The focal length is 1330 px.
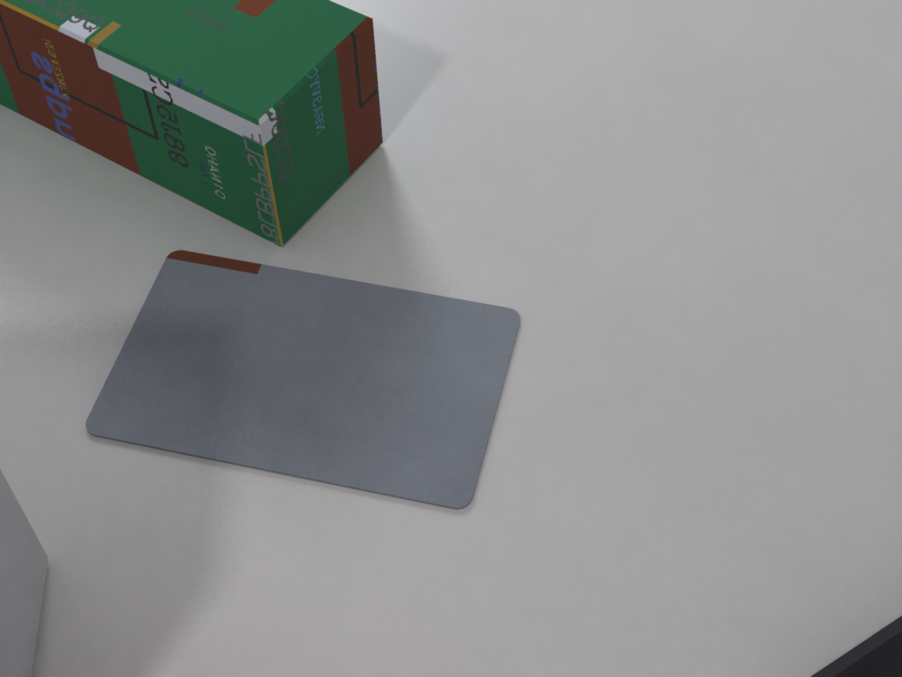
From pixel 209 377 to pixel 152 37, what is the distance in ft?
0.26

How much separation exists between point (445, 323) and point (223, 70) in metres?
0.07

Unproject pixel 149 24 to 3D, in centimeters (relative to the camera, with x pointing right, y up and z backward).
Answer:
(-6.9, 7.2, -30.7)

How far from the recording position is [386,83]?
35.4cm

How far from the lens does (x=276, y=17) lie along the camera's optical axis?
0.31 meters

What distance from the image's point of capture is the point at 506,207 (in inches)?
12.84

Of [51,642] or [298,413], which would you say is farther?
[298,413]

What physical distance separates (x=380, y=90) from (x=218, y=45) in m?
0.06

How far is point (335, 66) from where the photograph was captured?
0.30 m

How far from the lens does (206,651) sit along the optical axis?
257 mm

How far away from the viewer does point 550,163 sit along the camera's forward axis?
0.34 metres

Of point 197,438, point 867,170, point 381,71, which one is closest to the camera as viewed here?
point 197,438

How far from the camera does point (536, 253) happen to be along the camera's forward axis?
0.32m

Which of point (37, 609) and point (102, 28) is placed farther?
point (102, 28)

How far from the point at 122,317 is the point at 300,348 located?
0.04 meters

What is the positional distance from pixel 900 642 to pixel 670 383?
7.5 cm

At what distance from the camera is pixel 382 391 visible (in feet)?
0.96

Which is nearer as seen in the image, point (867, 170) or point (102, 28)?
point (102, 28)

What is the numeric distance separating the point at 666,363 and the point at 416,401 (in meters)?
0.06

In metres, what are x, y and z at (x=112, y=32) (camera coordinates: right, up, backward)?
(-0.078, 0.070, -0.306)

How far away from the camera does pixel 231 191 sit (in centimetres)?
31.4

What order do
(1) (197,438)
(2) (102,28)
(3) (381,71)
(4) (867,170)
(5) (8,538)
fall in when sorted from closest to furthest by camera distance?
(5) (8,538)
(1) (197,438)
(2) (102,28)
(4) (867,170)
(3) (381,71)

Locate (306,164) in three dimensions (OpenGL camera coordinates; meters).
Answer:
(-0.034, 0.041, -0.312)
